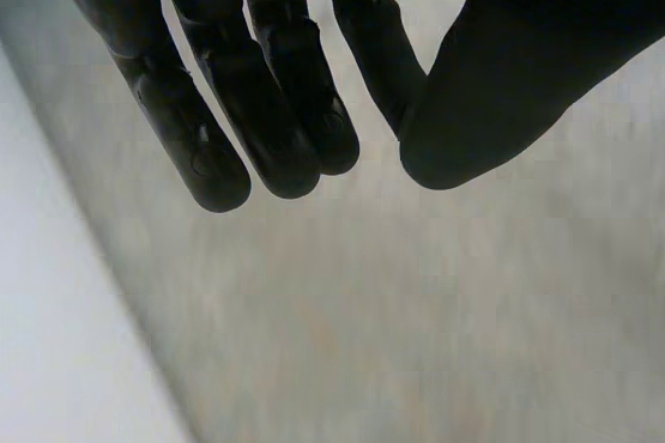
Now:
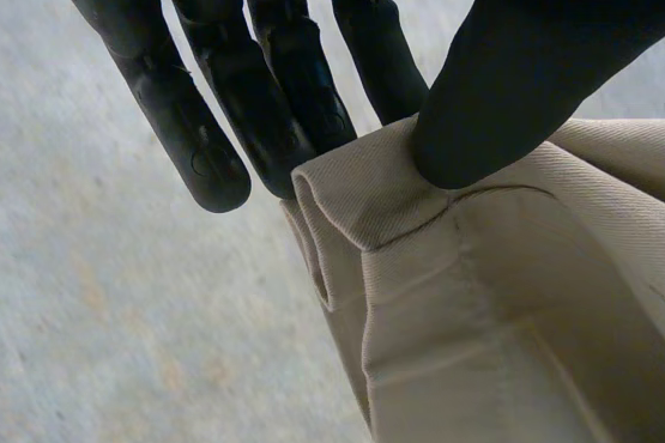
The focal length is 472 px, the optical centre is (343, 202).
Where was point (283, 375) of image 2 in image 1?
[551, 418]
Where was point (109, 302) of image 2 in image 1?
[344, 348]
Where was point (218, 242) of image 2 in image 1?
[444, 272]
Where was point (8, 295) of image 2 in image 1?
[249, 349]
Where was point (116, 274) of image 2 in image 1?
[346, 318]
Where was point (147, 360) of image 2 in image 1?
[395, 409]
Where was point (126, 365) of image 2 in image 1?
[374, 416]
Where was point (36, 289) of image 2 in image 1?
[272, 341]
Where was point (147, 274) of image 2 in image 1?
[377, 315]
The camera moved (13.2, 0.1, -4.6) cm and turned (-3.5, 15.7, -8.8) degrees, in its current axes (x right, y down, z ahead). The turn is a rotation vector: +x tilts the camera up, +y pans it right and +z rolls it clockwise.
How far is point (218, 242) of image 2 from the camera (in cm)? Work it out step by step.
In image 1: (444, 272)
Lens distortion: small
Without the rotation = (444, 272) rotated by (3.5, -15.7, 8.8) degrees = (304, 246)
Parallax in x = 304 - 218 = 86 px
Pixels from centre = 304 - 343 = -39 px
Depth = (focal length * move right - pixels from centre * move ahead) / parallax = (472 * 13.2 - (-39) * (-4.6)) / 86 = (6230.4 - 179.4) / 86 = 6051 / 86 = 70.4 cm
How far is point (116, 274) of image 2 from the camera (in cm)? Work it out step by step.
In image 1: (346, 318)
Lens distortion: small
Without the rotation = (346, 318) rotated by (3.5, -15.7, 8.8) degrees = (198, 281)
Parallax in x = 198 - 116 = 82 px
Pixels from centre = 198 - 343 = -145 px
Depth = (focal length * move right - pixels from centre * move ahead) / parallax = (472 * 13.2 - (-145) * (-4.6)) / 82 = (6230.4 - 667) / 82 = 5563.4 / 82 = 67.8 cm
